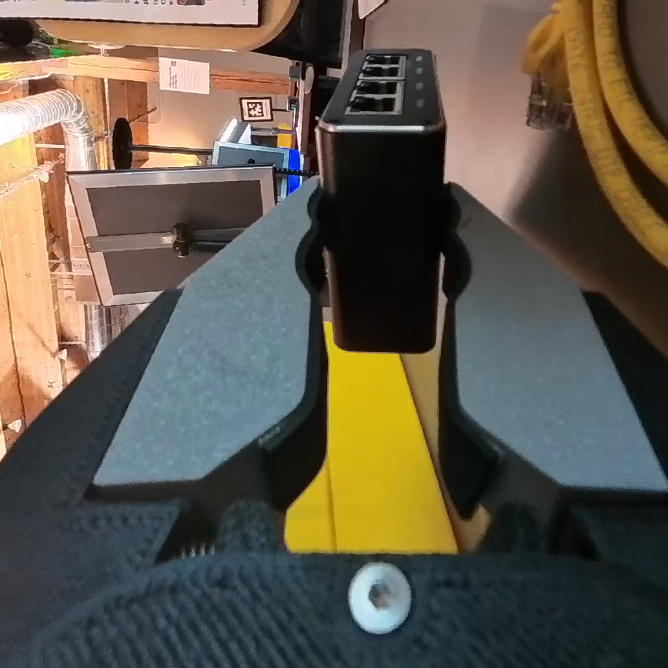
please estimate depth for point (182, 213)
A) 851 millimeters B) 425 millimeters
A
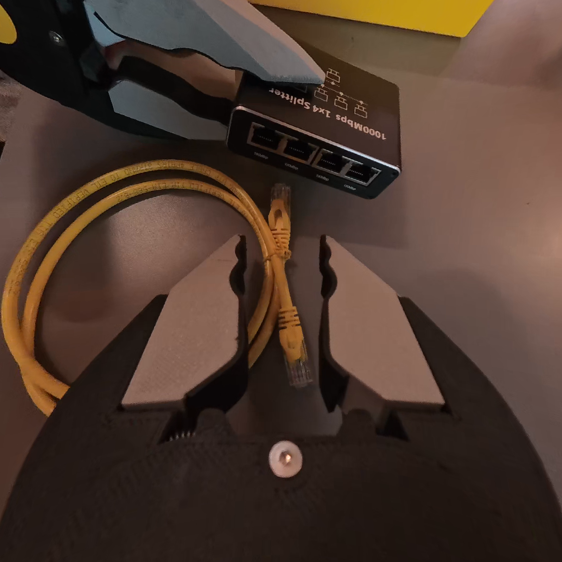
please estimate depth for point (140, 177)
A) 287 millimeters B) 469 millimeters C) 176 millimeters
C
